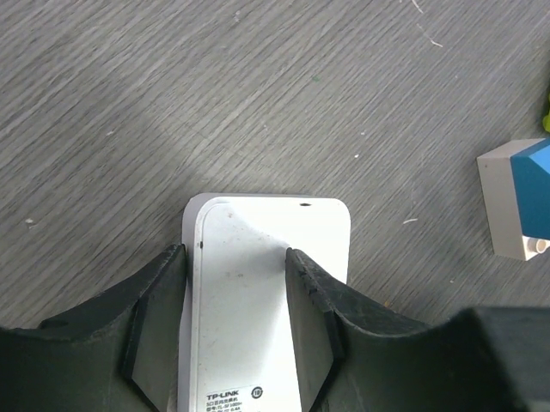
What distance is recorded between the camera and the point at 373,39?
0.613 ft

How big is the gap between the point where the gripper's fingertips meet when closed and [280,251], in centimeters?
1.8

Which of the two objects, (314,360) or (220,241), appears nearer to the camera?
(314,360)

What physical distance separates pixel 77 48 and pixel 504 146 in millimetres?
230

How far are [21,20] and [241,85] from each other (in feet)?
0.276

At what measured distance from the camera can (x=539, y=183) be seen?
0.663 ft

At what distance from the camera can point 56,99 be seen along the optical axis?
5.07 inches

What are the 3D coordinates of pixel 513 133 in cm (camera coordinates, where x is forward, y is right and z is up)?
(23.8, 14.4, 4.4)

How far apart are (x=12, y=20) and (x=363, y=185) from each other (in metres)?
0.163

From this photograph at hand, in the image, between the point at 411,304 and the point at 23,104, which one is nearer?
the point at 23,104

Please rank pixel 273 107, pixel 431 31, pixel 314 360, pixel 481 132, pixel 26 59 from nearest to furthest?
pixel 314 360
pixel 26 59
pixel 273 107
pixel 431 31
pixel 481 132

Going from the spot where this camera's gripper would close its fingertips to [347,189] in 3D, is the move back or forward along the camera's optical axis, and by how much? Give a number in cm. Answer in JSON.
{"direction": "forward", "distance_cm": 4.1}

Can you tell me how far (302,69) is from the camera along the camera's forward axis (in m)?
0.172

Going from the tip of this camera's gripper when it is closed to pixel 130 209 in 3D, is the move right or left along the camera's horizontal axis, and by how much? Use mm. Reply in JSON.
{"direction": "left", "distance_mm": 42}

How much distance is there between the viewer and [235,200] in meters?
0.139

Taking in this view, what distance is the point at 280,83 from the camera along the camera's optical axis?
0.168 m

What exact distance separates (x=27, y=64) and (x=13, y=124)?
0.85 inches

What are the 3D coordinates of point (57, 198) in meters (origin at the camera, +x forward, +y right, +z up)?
(0.132, -0.082, 0.003)

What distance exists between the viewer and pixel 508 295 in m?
0.253

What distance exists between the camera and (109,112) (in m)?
0.137

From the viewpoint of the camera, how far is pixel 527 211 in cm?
21.3

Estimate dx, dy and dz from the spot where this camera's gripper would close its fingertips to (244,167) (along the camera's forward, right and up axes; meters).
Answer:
(0.016, 0.003, 0.036)

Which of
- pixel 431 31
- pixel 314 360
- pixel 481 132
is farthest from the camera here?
pixel 481 132

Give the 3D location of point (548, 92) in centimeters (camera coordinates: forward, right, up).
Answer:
(24.9, 17.1, 7.2)

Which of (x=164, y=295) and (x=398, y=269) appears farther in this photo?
(x=398, y=269)

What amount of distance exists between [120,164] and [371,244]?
0.428 feet

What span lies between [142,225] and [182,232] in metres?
0.017
